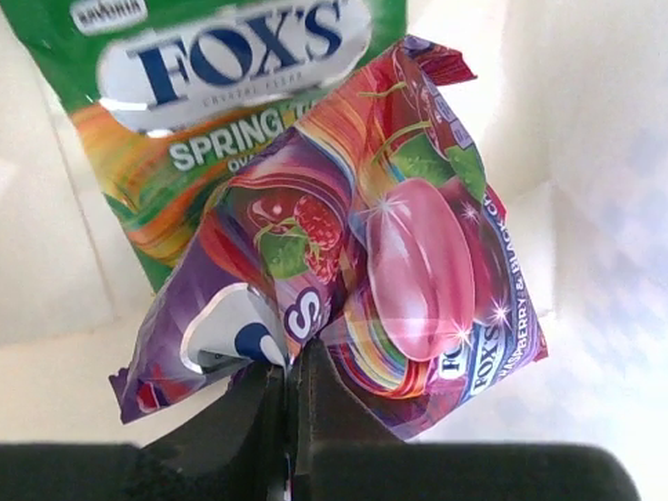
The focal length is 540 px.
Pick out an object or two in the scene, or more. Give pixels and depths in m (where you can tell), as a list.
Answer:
- green packet (192, 69)
- glossy purple packet (399, 276): 0.143 m

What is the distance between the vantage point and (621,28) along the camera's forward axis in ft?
1.055

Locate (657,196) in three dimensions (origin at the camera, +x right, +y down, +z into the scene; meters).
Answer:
(0.189, -0.031, 0.321)

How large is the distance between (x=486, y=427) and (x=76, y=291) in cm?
23.1

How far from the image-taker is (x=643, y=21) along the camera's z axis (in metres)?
0.324

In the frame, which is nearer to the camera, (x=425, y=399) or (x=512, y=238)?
(x=425, y=399)

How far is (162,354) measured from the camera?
4.89 inches

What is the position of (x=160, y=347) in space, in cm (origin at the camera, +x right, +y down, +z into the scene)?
(-4.1, 2.3, 12.5)

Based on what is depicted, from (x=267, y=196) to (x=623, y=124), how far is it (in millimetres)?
271

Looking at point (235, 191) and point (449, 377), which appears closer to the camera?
point (235, 191)

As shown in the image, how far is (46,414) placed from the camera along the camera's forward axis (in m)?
0.264

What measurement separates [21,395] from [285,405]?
0.226m

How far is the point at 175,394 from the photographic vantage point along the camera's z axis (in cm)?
12.8

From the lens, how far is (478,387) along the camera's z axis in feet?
0.549

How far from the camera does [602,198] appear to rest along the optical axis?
0.316 metres

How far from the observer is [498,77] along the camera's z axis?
1.015ft

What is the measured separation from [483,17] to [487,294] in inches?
8.25

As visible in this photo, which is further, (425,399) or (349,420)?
(425,399)
